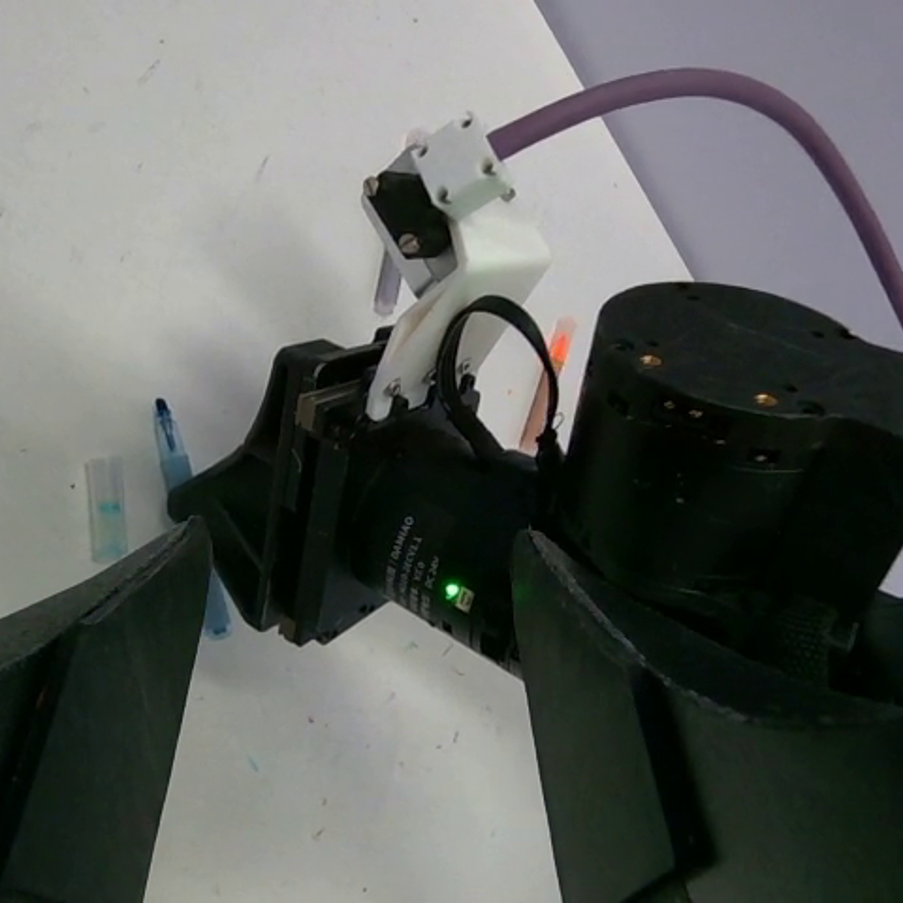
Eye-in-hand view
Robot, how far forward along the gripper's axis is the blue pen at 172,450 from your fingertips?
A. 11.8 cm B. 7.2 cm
A.
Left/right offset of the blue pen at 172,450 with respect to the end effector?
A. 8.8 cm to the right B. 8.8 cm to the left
B.
